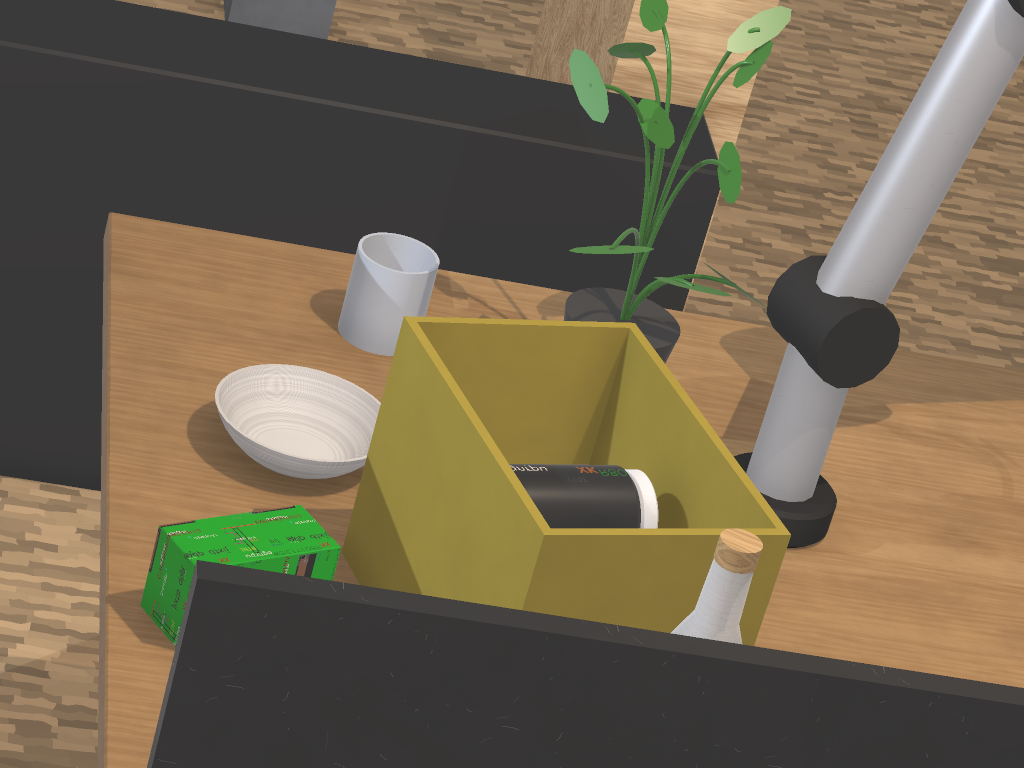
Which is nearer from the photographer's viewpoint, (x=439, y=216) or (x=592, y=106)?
(x=592, y=106)

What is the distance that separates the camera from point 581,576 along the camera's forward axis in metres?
2.552

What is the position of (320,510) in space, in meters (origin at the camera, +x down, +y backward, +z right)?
(0.103, -2.900, -0.156)

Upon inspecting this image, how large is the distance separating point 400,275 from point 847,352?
0.416 m

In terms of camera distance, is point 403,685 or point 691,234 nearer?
point 403,685

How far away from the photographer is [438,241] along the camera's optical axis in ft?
13.625

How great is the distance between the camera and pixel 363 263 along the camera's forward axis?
3.125m

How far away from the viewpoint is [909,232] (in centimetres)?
292.0

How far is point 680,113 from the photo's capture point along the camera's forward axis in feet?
13.984

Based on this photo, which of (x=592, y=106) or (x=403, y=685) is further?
(x=592, y=106)

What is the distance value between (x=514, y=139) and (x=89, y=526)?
2.240 ft

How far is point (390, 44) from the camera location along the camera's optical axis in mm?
5636

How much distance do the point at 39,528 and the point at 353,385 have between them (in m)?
1.261

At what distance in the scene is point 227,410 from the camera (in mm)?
2954

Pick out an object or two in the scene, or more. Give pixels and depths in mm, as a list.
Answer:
- bowl (298, 419): 3002 mm

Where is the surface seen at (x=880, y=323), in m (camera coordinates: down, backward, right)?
(-0.050, -2.944, 0.304)

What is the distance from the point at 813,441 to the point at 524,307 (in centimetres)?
40.0

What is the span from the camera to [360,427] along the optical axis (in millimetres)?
2990
